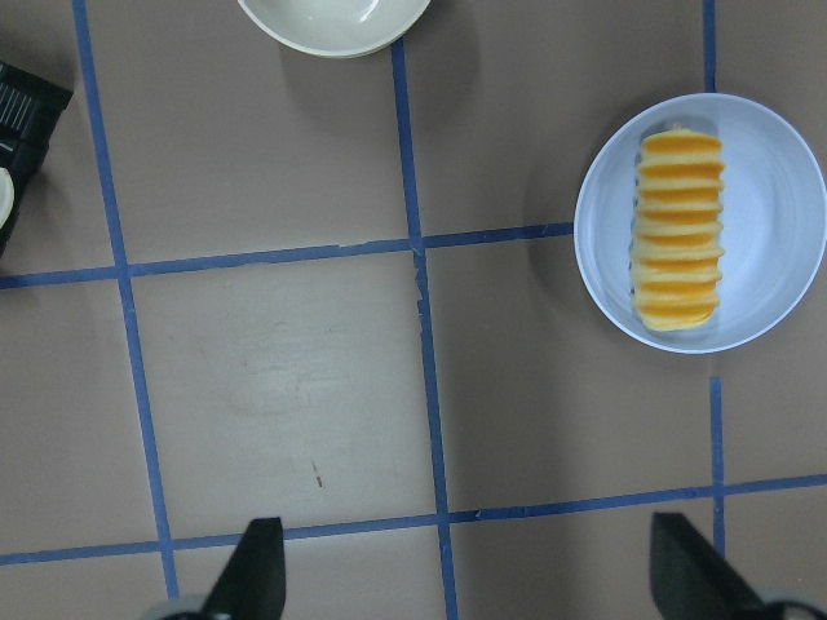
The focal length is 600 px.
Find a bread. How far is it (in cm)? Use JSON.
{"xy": [676, 251], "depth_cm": 44.9}
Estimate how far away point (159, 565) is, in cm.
52.3
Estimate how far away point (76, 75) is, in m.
0.46
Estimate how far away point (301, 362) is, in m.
0.50
